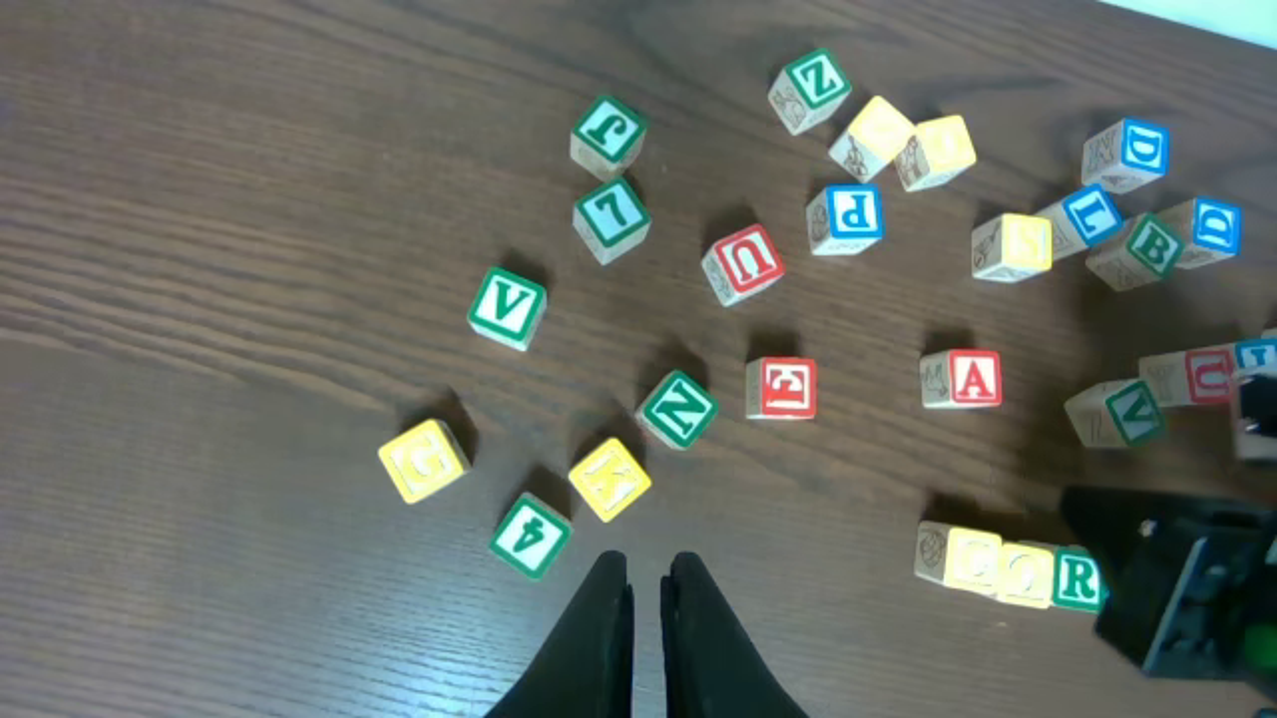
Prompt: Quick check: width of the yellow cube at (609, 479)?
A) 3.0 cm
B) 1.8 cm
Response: A

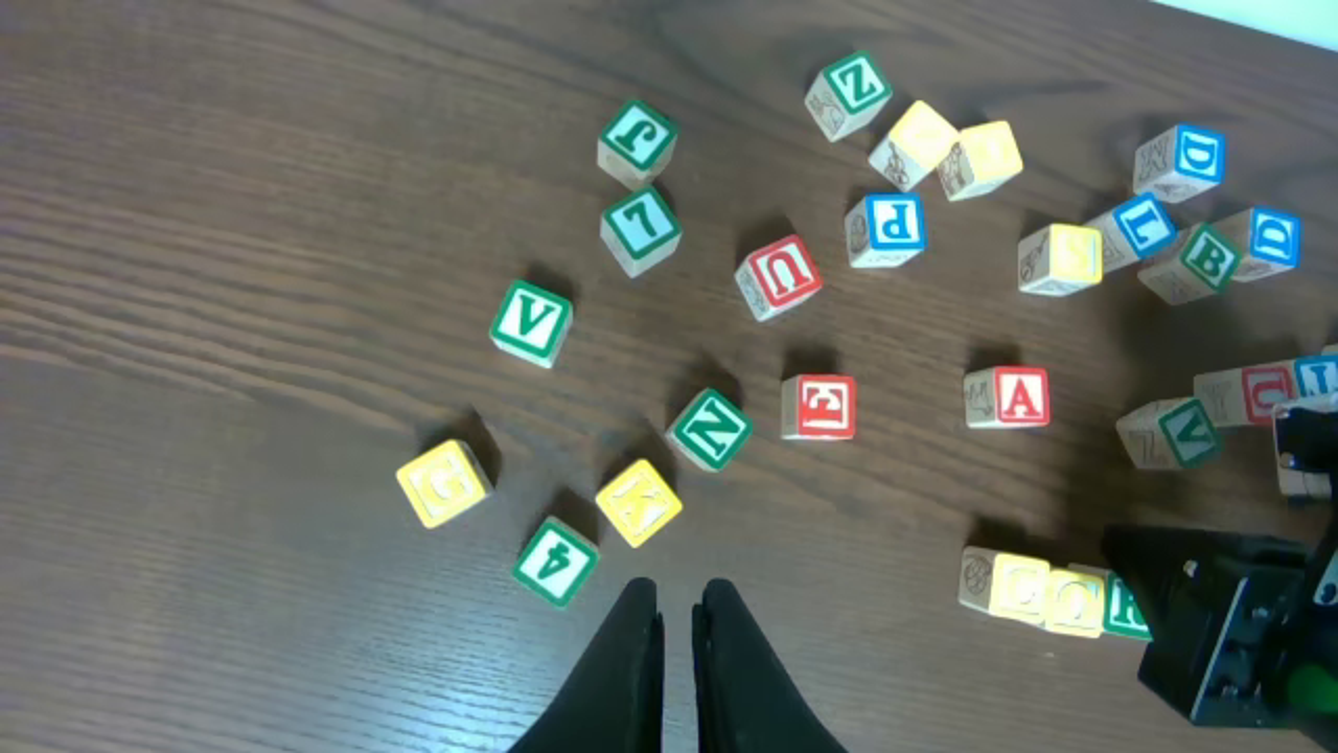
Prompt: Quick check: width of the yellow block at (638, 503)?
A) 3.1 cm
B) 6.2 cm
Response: A

